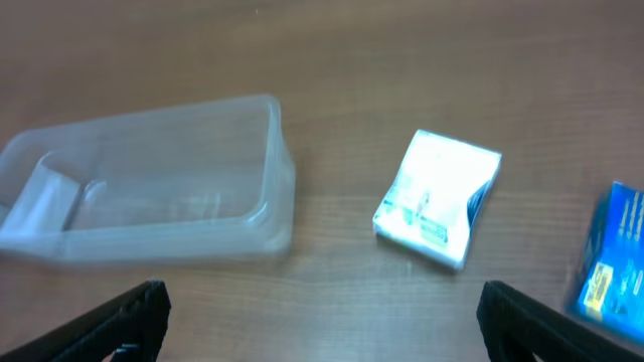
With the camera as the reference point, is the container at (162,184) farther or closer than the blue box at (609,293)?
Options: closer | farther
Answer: farther
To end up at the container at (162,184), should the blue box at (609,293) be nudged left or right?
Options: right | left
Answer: left
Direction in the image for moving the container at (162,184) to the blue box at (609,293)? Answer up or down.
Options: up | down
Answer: down
